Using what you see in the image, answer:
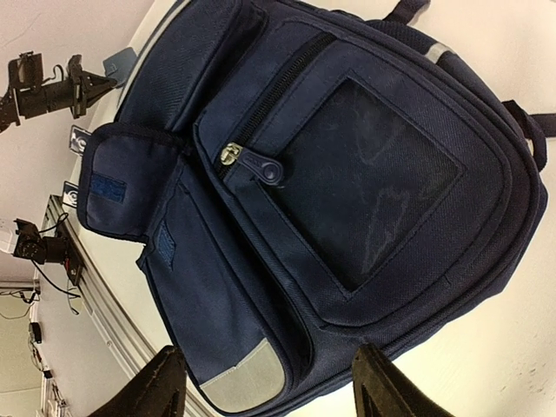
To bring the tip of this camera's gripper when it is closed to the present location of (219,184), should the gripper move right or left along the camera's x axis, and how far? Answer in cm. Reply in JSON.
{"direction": "left", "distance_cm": 3.4}

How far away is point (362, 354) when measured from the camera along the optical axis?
0.088m

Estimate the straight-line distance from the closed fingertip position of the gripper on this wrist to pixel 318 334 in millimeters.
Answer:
58

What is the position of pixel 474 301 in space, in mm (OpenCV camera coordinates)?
(98, 45, 117)

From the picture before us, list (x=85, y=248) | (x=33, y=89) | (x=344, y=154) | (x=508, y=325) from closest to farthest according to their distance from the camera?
(x=344, y=154), (x=508, y=325), (x=33, y=89), (x=85, y=248)

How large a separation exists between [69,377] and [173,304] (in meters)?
0.687

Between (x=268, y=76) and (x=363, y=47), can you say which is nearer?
(x=363, y=47)

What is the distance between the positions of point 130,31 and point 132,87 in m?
0.585

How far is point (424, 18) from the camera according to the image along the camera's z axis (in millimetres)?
271

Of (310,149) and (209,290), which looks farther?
(209,290)

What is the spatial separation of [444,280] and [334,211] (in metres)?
0.062

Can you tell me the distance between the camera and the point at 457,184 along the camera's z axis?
0.112 metres

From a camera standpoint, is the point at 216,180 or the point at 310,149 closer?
the point at 310,149

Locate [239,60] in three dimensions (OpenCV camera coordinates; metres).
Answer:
(-0.022, -0.101, 0.185)

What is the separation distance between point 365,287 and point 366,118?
0.081m

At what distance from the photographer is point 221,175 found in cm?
18.1

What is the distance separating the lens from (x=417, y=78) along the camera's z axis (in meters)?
0.125

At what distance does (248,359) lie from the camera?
172mm

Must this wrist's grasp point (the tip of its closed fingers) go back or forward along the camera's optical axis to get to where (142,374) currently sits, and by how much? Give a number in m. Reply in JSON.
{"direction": "back", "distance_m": 0.026}

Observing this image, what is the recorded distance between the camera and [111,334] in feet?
1.565

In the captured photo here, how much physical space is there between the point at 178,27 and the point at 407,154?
0.638ft

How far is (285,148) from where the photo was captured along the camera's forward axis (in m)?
0.161

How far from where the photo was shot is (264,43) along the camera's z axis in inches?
6.65

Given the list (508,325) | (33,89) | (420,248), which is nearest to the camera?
(420,248)

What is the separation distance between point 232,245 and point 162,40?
18.0cm

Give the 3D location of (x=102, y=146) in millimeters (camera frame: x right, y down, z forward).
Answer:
(-127, -47, 197)

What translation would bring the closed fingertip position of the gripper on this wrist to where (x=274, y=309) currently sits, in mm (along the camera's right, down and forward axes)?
(-1, 3, 63)
